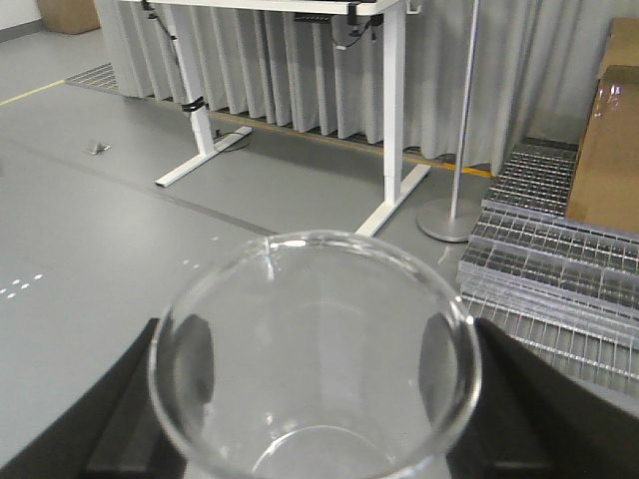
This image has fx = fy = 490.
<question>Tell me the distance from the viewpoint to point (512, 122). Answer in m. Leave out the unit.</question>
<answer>2.05</answer>
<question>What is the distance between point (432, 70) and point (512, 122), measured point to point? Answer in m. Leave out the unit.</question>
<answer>0.39</answer>
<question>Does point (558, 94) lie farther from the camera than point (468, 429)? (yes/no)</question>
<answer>Yes</answer>
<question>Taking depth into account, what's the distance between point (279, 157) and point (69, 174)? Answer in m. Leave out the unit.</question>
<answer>1.05</answer>
